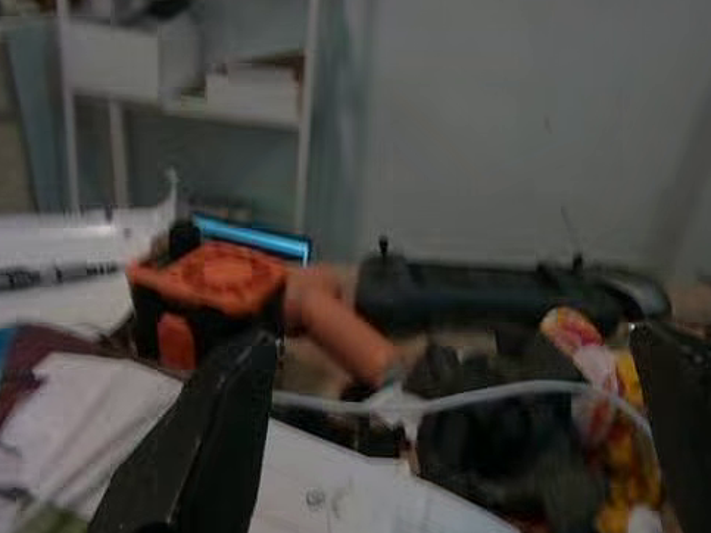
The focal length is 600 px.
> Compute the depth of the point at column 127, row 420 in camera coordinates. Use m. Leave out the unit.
0.231
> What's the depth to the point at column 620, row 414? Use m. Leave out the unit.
0.312
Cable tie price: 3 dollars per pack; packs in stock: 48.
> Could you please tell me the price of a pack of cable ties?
3 dollars per pack
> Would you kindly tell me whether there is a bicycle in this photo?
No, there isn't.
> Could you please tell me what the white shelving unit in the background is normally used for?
It is normally used for storing and holding things.
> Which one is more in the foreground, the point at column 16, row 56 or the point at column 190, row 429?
point at column 190, row 429
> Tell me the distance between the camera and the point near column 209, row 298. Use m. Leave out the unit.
0.328
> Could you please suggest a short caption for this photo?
Cluttered work surface seen between gripper fingers
